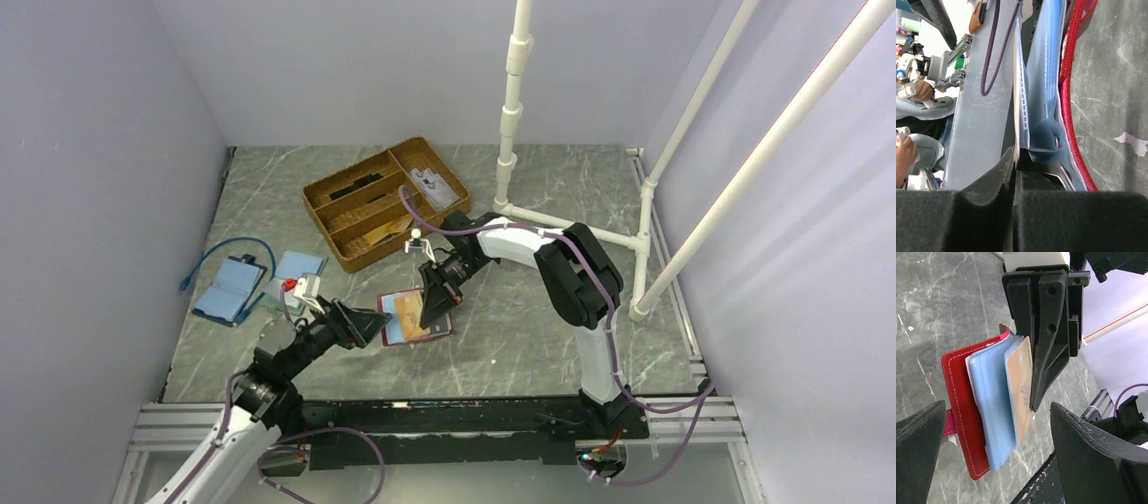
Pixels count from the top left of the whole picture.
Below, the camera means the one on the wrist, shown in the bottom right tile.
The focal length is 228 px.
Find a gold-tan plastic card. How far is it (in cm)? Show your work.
Pixel: (1019, 388)
Edges: (1016, 340), (1025, 436)
Apparent span = sqrt((1025 - 1016)^2 + (436 - 340)^2) = 96 px
Physical span ≈ 8.7 cm
Distance from the camera = focal length * physical span / apparent span = 228 * 8.7 / 96 = 20.7 cm
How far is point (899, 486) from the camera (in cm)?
8.5
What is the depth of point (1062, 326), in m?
0.225
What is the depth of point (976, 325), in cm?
37.8
